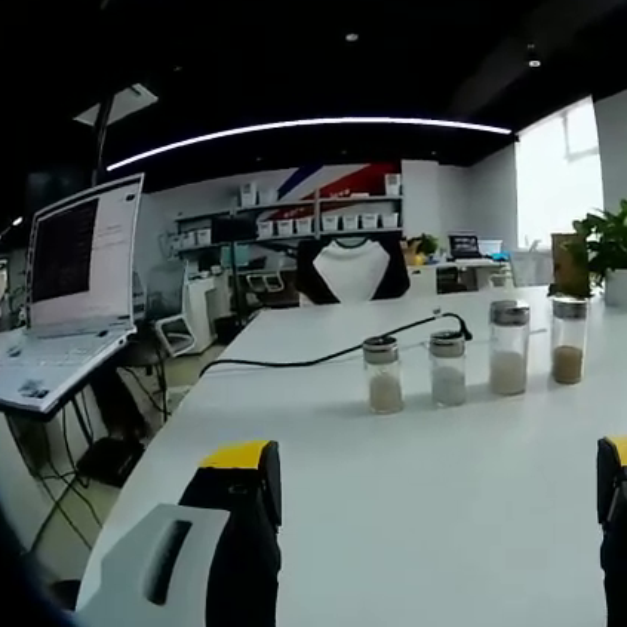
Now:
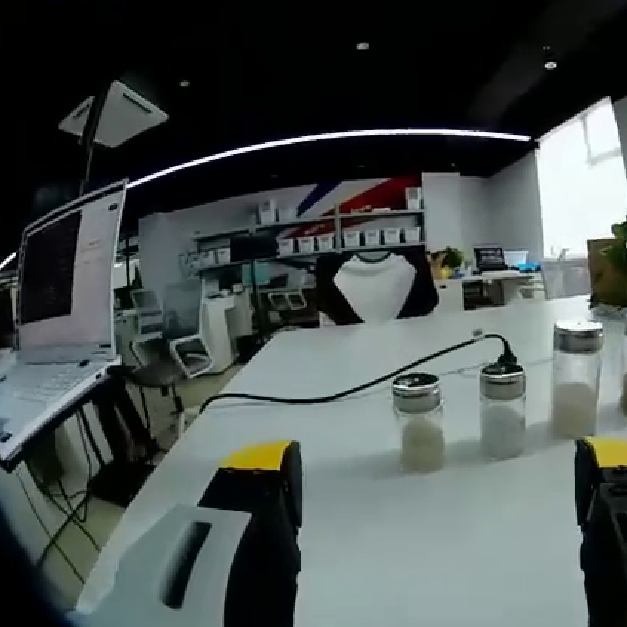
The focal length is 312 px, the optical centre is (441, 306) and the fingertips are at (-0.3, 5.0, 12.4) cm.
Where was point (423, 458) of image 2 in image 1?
[384, 400]
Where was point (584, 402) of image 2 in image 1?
[516, 367]
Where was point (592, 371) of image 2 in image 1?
[521, 341]
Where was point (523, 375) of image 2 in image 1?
[463, 341]
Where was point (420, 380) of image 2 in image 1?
[384, 341]
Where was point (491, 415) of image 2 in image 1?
[439, 374]
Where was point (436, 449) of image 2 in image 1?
[395, 394]
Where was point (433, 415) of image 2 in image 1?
[393, 367]
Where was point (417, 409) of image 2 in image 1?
[381, 361]
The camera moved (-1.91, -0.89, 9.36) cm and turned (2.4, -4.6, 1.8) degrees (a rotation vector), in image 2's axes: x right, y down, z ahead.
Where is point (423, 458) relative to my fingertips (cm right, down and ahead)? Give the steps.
Same point in image 1: (384, 400)
Lens distortion: too large to triangulate
Estimated depth ≈ 26.7 cm
Right of the camera ≈ -1.7 cm
Down from the camera ≈ 14.2 cm
Offset = (right, down, depth) - fingertips = (-1.7, 14.2, 26.7) - (-0.3, 5.0, 12.4) = (-1.4, 9.2, 14.3) cm
Between the fingers? no
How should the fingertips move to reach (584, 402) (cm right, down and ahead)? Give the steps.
Same point in image 1: (516, 367)
Lens distortion: too large to triangulate
Estimated depth ≈ 29.3 cm
Right of the camera ≈ 15.1 cm
Down from the camera ≈ 10.1 cm
Offset = (right, down, depth) - fingertips = (15.1, 10.1, 29.3) - (-0.3, 5.0, 12.4) = (15.4, 5.1, 16.9) cm
Between the fingers? no
